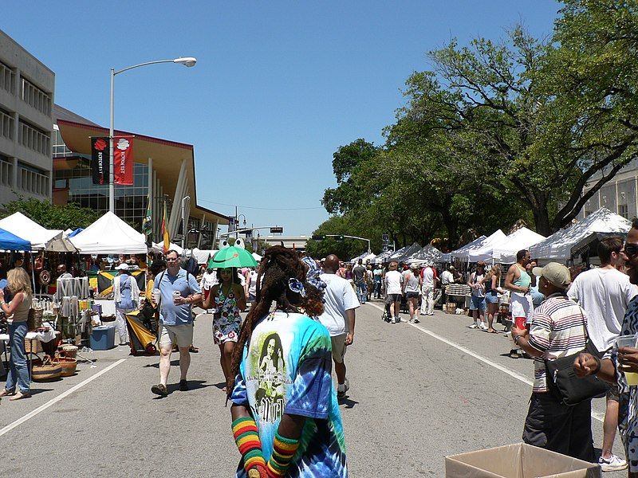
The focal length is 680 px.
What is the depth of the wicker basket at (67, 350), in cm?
1136.7
